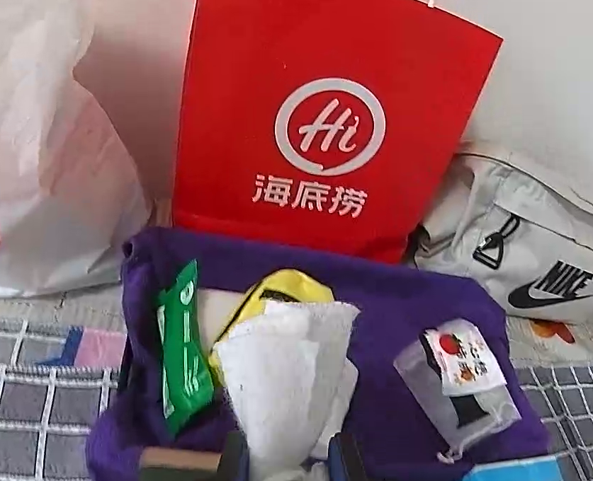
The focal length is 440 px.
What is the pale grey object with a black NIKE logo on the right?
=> a Nike bag
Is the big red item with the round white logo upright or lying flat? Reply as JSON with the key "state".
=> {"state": "upright"}
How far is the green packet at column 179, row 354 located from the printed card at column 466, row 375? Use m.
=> approx. 0.231m
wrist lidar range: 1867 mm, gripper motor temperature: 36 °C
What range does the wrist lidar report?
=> 1867 mm
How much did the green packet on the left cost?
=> can't tell from the photo
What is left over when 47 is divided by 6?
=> Dividing 47 by 6 leaves a remainder of 5.
